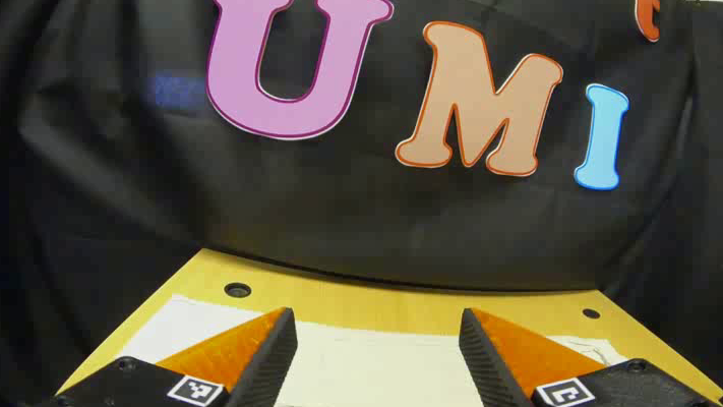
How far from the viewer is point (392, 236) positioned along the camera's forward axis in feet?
2.12

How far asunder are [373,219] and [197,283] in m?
0.40

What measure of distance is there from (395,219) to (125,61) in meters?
0.68

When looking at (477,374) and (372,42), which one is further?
(372,42)

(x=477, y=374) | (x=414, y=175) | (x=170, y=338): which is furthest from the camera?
(x=414, y=175)

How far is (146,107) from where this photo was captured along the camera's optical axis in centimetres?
52.9

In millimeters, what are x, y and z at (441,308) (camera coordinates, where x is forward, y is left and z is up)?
(659, -169, -263)

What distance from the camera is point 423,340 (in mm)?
550

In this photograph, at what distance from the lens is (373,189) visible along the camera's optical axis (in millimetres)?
600

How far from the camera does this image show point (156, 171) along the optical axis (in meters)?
0.60

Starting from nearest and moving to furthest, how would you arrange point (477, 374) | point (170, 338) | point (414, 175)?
point (477, 374) → point (170, 338) → point (414, 175)

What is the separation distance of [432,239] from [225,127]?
0.48 m

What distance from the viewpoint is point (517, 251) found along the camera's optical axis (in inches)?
25.19

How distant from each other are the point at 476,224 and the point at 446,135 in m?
0.21

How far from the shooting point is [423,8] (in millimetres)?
467

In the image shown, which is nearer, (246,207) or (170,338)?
(170,338)

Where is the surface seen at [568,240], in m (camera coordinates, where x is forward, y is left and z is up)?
(0.619, -0.459, -0.106)

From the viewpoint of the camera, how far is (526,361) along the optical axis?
99mm

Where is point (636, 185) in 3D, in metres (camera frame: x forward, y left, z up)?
(0.562, -0.639, 0.028)

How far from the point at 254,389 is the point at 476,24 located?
0.64 metres

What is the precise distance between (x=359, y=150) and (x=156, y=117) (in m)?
0.42

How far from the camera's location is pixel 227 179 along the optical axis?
1.967ft

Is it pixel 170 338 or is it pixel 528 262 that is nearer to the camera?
pixel 170 338
